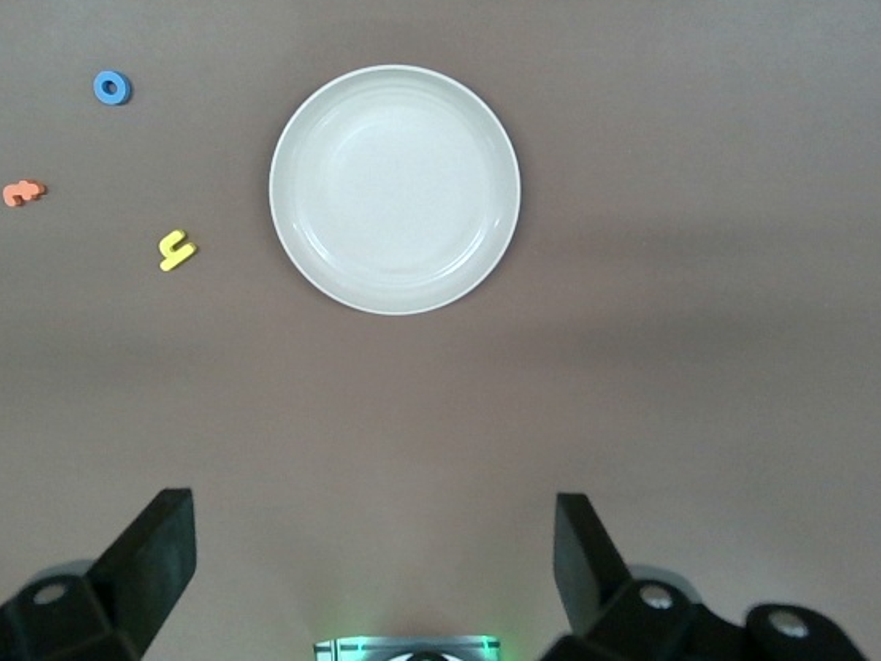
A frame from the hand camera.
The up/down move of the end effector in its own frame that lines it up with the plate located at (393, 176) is 106 mm up.
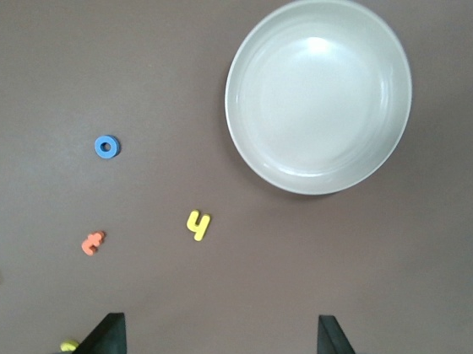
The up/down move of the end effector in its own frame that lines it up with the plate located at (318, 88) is 163 mm up.
